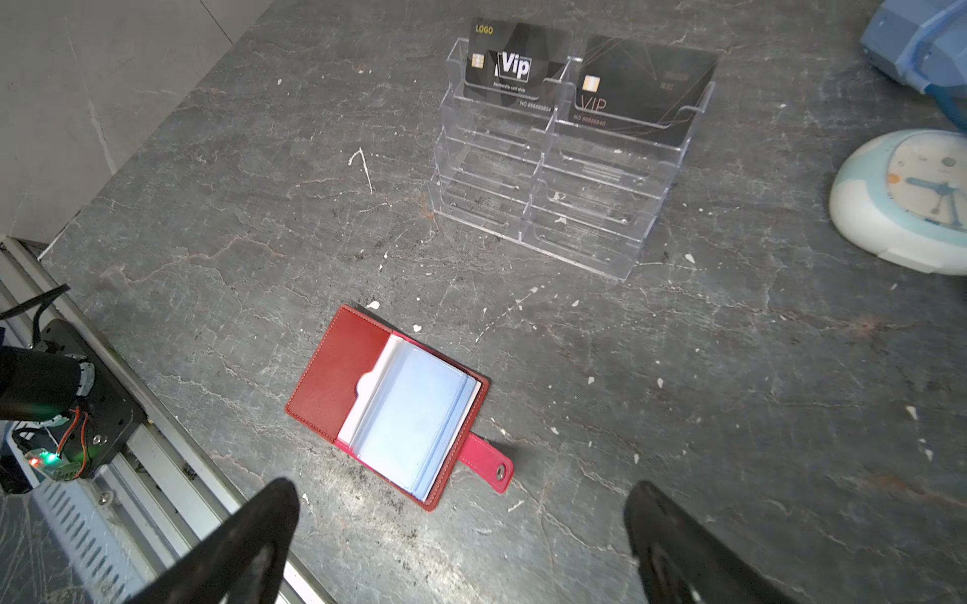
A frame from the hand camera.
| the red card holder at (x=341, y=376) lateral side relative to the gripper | left |
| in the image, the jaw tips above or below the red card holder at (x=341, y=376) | below |
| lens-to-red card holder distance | 30.6 centimeters |
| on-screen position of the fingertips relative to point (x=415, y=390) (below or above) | below |
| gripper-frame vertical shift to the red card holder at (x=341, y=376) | down 10.7 centimeters |
